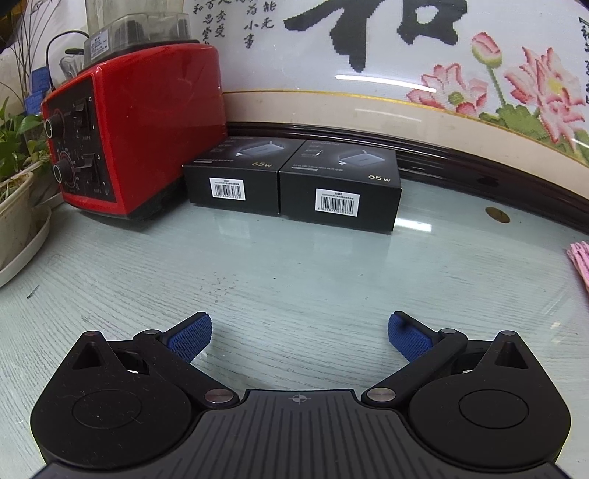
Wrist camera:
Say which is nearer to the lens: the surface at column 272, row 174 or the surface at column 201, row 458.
The surface at column 201, row 458.
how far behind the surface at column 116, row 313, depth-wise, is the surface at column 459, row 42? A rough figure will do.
The surface at column 459, row 42 is 6 centimeters farther back.
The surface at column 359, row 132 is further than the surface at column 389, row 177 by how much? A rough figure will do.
Around 10 centimeters deeper.
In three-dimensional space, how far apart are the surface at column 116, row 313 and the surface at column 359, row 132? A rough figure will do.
32 centimeters or so.
